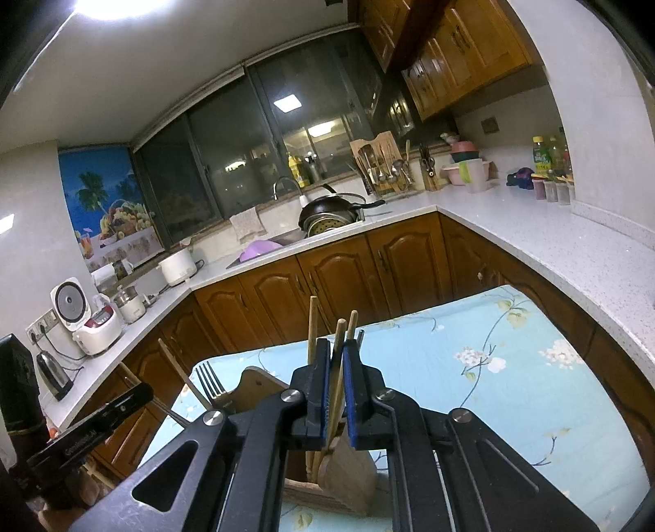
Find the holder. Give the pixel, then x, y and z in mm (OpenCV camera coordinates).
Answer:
[328,483], at (-2, 143, 136)

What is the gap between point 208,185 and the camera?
5.797ft

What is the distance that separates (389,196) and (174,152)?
182.1 centimetres

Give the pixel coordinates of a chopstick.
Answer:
(338, 348)

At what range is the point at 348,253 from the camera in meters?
1.188

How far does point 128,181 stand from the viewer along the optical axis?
5.121 feet

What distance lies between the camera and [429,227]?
3.638 feet

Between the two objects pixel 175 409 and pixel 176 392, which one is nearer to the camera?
pixel 175 409

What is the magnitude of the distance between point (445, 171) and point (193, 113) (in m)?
2.003

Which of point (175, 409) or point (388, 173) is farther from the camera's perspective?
point (388, 173)

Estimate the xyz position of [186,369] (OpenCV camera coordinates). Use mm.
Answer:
(-773, 474, 1125)

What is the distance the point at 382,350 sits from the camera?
1.384 ft

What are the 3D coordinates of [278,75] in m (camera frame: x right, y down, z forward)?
(-0.398, -1.563, 1.408)

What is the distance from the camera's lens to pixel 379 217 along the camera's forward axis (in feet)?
3.756

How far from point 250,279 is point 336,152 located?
107.0 centimetres

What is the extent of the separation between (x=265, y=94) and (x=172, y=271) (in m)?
1.479

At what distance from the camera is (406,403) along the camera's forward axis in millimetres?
70

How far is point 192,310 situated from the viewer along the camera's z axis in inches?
51.79

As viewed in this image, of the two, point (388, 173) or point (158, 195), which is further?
point (158, 195)
